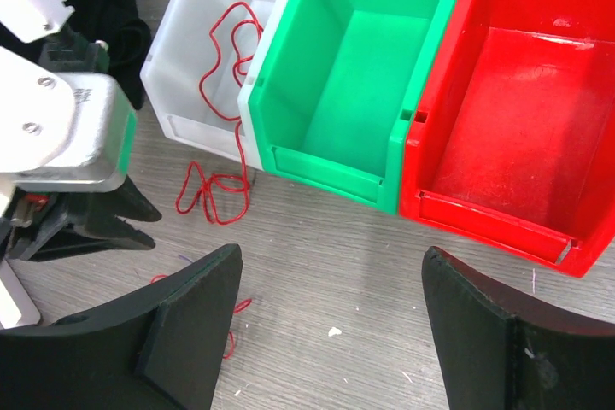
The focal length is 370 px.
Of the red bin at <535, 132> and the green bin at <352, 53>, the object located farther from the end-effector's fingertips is the green bin.
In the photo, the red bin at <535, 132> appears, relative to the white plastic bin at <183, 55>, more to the right.
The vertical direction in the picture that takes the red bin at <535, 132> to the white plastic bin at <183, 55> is up.
